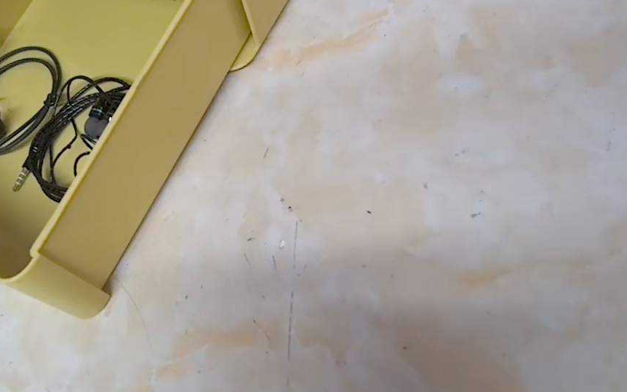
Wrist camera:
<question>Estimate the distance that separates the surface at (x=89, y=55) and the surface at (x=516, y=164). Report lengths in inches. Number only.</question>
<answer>9.6</answer>
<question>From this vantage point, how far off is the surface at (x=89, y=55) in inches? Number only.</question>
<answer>11.7</answer>
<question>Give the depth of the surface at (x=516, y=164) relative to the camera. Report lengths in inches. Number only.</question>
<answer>9.1</answer>
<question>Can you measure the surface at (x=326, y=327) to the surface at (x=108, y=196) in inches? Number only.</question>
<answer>4.2</answer>
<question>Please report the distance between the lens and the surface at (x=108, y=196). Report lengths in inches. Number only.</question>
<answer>8.1</answer>
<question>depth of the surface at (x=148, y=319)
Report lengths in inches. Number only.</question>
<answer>8.6</answer>
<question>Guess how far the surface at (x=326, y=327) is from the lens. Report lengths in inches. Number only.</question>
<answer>8.2</answer>
